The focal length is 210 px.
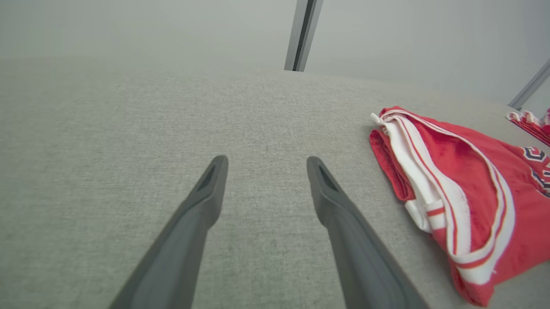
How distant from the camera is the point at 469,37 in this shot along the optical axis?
673mm

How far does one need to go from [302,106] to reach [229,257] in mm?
190

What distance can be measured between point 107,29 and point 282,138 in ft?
2.06

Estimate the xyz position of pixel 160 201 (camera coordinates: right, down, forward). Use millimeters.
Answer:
(-77, 36, 140)

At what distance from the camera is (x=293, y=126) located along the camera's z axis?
0.22m

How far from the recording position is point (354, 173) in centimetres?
18.4

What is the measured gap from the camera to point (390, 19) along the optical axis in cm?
61.9

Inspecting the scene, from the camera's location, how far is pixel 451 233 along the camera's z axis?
140mm

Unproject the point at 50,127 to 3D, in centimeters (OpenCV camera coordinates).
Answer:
(-19.5, -1.9, 17.6)

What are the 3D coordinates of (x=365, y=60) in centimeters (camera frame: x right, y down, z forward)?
(30.3, -29.4, 69.9)

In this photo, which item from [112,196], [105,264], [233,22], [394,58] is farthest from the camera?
[394,58]

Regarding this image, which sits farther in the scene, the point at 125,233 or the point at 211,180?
the point at 125,233

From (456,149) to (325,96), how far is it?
157 millimetres

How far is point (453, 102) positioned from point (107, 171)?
0.48 meters

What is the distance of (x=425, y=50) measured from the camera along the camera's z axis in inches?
27.15

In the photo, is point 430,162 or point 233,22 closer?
point 430,162

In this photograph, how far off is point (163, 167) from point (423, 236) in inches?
7.90

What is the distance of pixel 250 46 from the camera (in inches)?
24.22

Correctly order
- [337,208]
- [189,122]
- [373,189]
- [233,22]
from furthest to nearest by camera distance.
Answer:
[233,22]
[189,122]
[373,189]
[337,208]

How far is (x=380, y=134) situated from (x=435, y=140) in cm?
5.1

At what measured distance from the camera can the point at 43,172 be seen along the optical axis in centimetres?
14.3

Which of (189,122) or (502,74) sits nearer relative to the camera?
(189,122)

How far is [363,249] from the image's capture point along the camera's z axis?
62 millimetres
